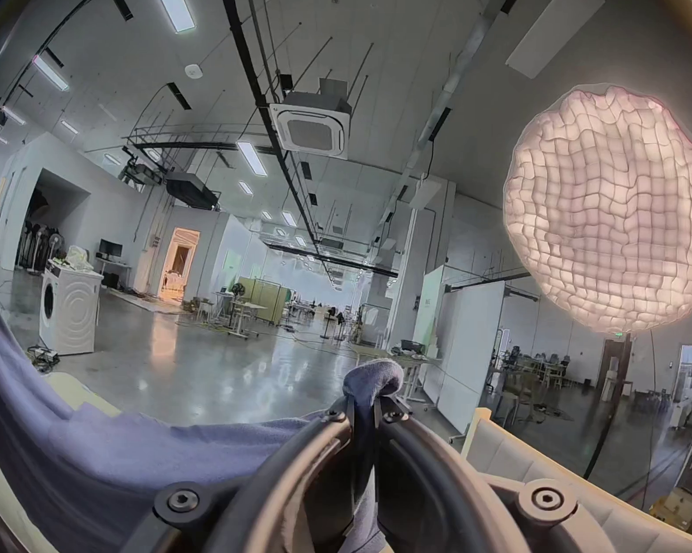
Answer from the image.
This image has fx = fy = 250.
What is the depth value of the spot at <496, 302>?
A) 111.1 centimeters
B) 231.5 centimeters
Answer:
B) 231.5 centimeters
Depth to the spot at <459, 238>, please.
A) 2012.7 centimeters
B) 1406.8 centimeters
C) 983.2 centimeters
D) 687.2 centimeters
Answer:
D) 687.2 centimeters
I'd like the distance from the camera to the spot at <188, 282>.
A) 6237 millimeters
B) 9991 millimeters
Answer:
A) 6237 millimeters
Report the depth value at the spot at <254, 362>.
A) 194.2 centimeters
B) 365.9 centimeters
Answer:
B) 365.9 centimeters
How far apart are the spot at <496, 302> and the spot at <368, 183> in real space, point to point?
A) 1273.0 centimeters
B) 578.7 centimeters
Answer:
B) 578.7 centimeters
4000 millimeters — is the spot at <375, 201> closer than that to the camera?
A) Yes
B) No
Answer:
B) No
